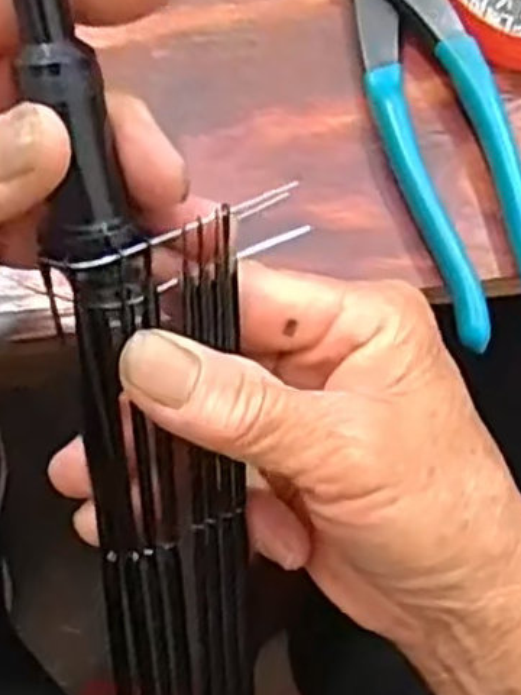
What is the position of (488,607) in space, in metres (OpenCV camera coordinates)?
(0.058, 0.066, 0.228)

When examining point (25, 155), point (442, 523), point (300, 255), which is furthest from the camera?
point (300, 255)

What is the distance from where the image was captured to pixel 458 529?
0.727ft

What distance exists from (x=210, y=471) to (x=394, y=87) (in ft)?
0.505

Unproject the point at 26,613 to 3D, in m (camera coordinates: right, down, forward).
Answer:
(-0.115, 0.131, 0.454)

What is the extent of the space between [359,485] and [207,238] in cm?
6.8

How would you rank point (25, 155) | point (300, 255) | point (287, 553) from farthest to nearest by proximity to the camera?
point (300, 255) → point (287, 553) → point (25, 155)

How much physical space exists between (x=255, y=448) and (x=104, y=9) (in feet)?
0.329

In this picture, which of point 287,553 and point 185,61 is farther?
point 185,61

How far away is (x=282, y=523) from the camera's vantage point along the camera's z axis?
25.3 cm

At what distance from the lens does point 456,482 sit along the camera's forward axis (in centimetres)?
22.2

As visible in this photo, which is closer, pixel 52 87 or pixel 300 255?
pixel 52 87

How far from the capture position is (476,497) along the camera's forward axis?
224 mm

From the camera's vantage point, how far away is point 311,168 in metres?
0.324

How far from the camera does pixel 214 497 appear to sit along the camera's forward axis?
24.9cm

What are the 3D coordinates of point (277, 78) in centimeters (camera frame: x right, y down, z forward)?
(0.6, -9.3, 33.7)

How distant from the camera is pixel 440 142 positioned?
1.064 ft

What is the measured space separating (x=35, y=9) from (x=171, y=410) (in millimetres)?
88

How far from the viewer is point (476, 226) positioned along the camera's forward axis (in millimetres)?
311

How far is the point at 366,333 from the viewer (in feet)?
0.779

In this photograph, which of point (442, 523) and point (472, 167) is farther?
point (472, 167)

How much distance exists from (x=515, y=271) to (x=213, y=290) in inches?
4.85
